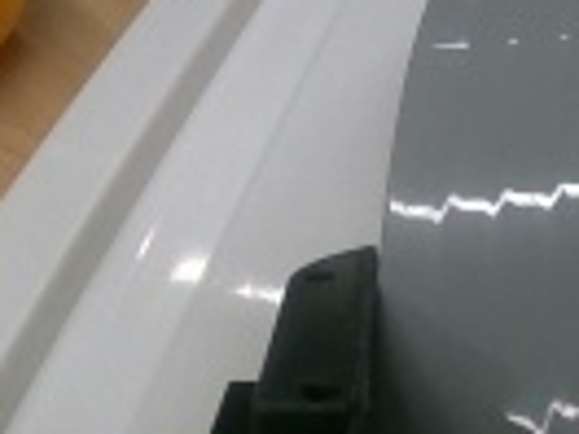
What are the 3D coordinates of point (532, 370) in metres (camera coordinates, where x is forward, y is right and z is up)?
(0.084, 0.022, -0.014)

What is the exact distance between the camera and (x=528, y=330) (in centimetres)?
8.4

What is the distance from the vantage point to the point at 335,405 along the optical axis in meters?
0.07

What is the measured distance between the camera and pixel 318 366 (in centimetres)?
7.4

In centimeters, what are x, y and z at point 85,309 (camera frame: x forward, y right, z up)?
(12.8, -2.6, -1.2)

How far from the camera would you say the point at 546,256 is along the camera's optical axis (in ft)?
0.28

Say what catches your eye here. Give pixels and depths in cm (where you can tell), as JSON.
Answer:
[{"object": "handle", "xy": [524, 177]}, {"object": "strap", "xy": [497, 423], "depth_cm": 8.4}]

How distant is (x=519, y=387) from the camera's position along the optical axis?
0.08 metres

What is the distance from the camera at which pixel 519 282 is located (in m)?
0.09

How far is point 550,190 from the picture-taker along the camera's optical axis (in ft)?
0.29

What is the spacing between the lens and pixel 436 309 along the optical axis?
0.287 ft
